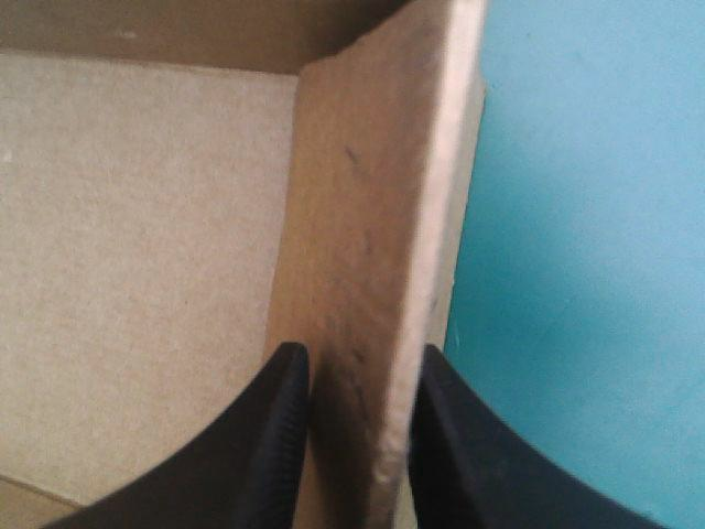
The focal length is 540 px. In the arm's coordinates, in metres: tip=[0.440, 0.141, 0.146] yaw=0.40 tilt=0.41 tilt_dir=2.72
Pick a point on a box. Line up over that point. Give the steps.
Box: pixel (236, 176)
Spot straight below the gripper: (357, 382)
Error right in the image: about -0.063 m
Error up in the image: about 0.049 m
Image right, in the arm's axes = (cos(yaw), sin(yaw)) = (cos(0.40), sin(0.40)) = (0.921, 0.389)
Image up, in the arm's axes = (-sin(yaw), cos(yaw)) = (-0.389, 0.921)
Move = error right * image right + error up * image up = -0.063 * (0.921, 0.389) + 0.049 * (-0.389, 0.921) = (-0.077, 0.021) m
Goal = tip + move = (0.440, 0.141) + (-0.077, 0.021) = (0.363, 0.162) m
Length of the move = sqrt((-0.077)^2 + 0.021^2) = 0.080 m
Lined up already (within 0.02 m)? 0.080 >= 0.02, so no
